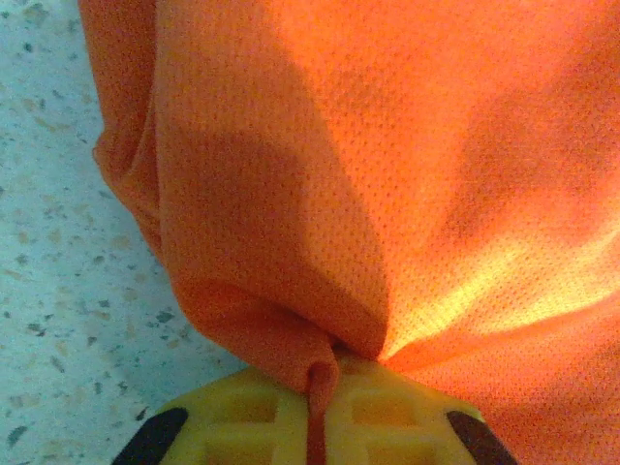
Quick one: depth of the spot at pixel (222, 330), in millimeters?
77 millimeters
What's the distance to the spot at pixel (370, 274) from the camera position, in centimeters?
7.7 centimeters
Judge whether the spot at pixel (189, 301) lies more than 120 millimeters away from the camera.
No
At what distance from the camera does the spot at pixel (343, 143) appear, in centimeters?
7.3 centimeters
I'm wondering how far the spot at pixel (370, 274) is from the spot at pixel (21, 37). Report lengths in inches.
3.3 inches
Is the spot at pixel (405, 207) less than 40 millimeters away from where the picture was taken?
No
